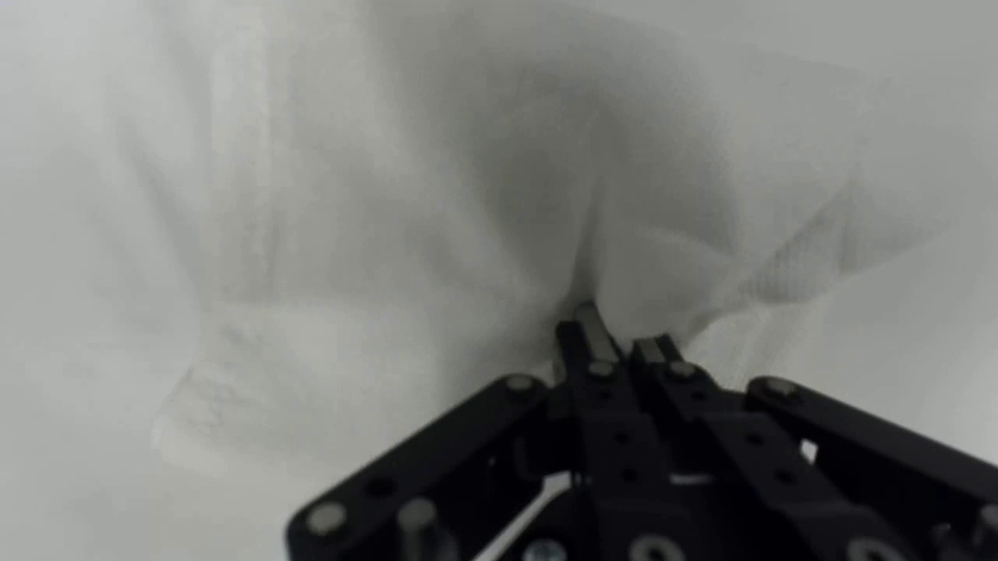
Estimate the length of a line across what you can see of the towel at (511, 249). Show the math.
Real size ≈ 20.5 cm
Edges: (205, 249), (906, 249)
Size in the image = 906 - 205 = 701 px
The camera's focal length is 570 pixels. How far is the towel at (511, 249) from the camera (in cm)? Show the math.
Distance from the camera = focal length × real size / size in the image = 570 × 20.5 / 701 = 16.7 cm
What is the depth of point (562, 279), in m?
0.165
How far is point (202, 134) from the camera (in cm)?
16.5
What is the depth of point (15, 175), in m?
0.175
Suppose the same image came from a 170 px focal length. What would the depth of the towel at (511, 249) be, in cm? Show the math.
Distance from the camera = focal length × real size / size in the image = 170 × 20.5 / 701 = 5.0 cm
